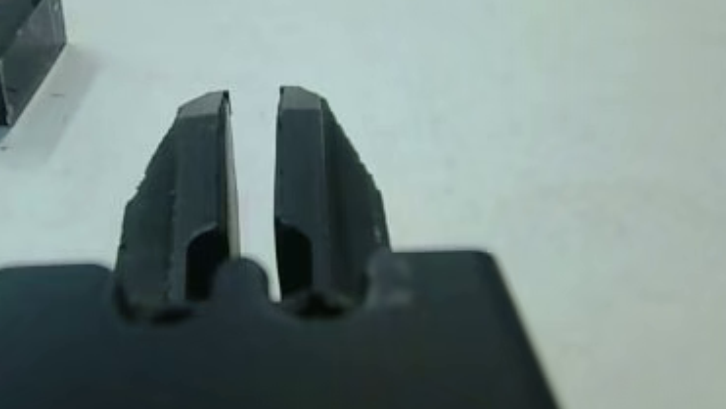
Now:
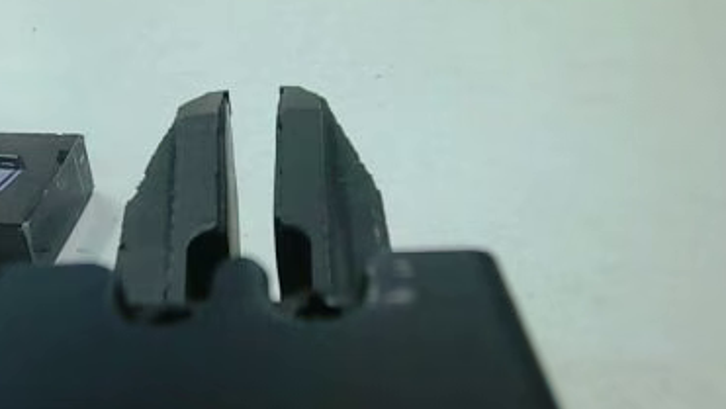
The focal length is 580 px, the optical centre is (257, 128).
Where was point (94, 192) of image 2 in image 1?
[68, 43]
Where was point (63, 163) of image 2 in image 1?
[37, 6]
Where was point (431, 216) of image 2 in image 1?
[418, 55]
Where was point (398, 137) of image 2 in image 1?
out of view
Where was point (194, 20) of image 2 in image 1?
out of view
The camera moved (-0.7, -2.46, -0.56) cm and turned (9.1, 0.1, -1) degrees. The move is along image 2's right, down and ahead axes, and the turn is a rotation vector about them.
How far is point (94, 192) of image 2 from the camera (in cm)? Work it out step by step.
In image 1: (68, 43)
Lens distortion: small
Without the rotation = (68, 43) rotated by (-9.1, -0.1, 1) degrees = (70, 132)
Shift in y = 132 - 192 = -60 px
Pixels from centre = 132 - 128 = 4 px
Depth = (focal length · move down - pixels from centre · move ahead) / shift = (580 · (-2.46) - 4 · (-0.56)) / (-60) = (-1426.8 - (-2.24)) / (-60) = -1424.56 / (-60) = 23.7 cm
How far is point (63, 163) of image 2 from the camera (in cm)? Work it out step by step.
In image 1: (37, 6)
Lens distortion: small
Without the rotation = (37, 6) rotated by (-9.1, -0.1, 1) degrees = (42, 96)
Shift in y = 96 - 163 = -67 px
Pixels from centre = 96 - 128 = -32 px
Depth = (focal length · move down - pixels from centre · move ahead) / shift = (580 · (-2.46) - (-32) · (-0.56)) / (-67) = (-1426.8 - 17.92) / (-67) = -1444.72 / (-67) = 21.6 cm
